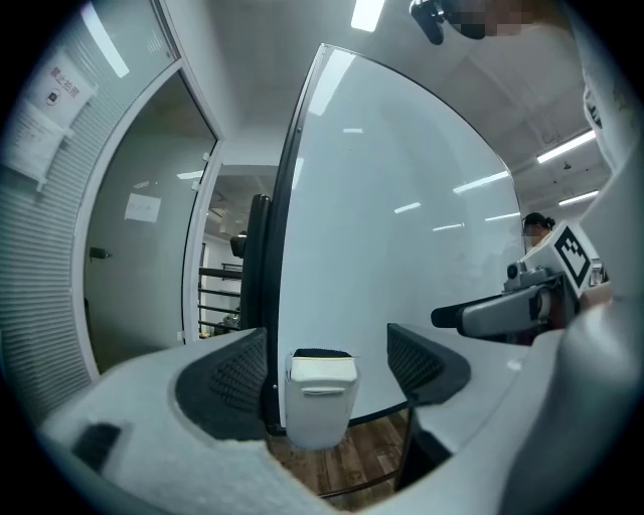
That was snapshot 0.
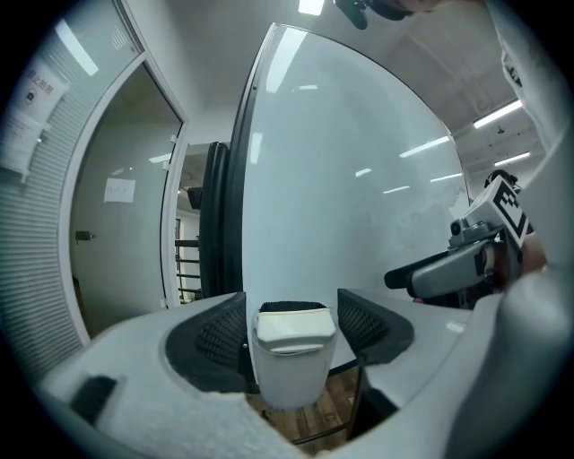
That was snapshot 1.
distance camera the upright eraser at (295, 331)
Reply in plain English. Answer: The upright eraser at (295, 331) is at a depth of 6.4 cm.
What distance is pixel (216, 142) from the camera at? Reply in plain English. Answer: In this image, the depth of pixel (216, 142) is roughly 11.4 cm.
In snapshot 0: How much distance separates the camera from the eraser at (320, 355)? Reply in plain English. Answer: The distance between the lens and the eraser at (320, 355) is 11.9 cm.
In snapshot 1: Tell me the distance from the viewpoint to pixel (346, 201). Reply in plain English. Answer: The z-distance from the camera to pixel (346, 201) is 16.4 cm.
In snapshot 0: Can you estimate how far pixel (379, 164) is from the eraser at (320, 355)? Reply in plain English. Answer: The eraser at (320, 355) and pixel (379, 164) are 25.5 cm apart.
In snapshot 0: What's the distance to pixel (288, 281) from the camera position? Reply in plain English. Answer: From where the picture was taken, pixel (288, 281) is about 16.0 cm away.
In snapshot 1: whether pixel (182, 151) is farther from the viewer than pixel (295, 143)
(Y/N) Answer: Y
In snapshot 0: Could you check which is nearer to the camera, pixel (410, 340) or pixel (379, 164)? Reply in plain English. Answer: Of the two, pixel (410, 340) and pixel (379, 164), the one nearest the camera is pixel (410, 340).
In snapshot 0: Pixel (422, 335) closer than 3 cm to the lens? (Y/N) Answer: N
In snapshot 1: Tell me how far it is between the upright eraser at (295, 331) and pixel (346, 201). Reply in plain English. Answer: A string stretched from the upright eraser at (295, 331) to pixel (346, 201) would measure 15.3 cm.
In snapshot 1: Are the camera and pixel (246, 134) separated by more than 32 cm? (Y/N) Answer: N
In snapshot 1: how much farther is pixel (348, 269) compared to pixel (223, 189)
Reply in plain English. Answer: Pixel (348, 269) sits deeper in the scene than pixel (223, 189), by 4.0 cm.
